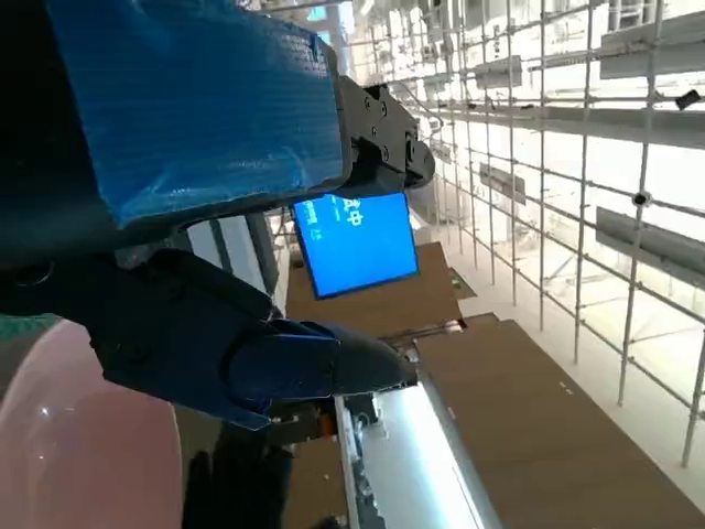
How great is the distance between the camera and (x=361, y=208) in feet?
4.204

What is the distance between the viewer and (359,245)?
51.60 inches

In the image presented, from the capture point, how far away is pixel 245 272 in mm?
1117

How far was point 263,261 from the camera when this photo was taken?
1.222 m

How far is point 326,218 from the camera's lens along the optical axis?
127.6 cm
